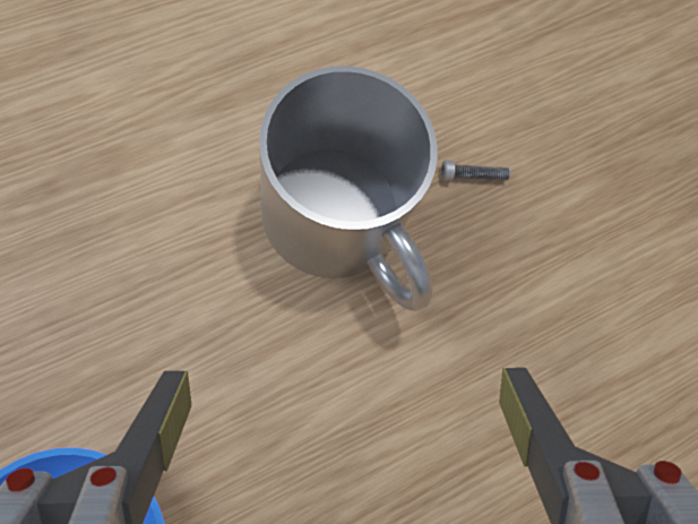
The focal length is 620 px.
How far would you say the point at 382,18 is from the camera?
1.277ft

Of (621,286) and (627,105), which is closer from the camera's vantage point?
(621,286)

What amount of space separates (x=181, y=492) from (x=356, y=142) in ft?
0.660

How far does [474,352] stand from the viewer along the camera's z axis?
33.6 cm

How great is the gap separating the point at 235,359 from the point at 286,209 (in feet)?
0.310

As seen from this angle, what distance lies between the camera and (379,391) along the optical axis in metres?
0.324

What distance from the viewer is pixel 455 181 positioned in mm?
364

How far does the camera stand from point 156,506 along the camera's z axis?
27.1 cm

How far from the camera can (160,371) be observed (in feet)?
1.026

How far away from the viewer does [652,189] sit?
0.379 m

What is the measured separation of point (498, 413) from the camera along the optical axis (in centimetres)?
32.8

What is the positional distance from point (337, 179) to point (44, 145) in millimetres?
161

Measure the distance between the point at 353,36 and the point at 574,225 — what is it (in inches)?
6.96

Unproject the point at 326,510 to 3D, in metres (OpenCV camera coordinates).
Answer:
(-0.011, 0.122, 0.304)

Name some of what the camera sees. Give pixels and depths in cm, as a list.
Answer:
- bolt (472,172): 35.7 cm
- mug (347,174): 35.2 cm

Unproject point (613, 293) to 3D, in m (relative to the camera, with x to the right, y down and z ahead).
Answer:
(0.153, 0.018, 0.356)

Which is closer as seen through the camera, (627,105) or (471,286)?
(471,286)

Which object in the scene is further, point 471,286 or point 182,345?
point 471,286
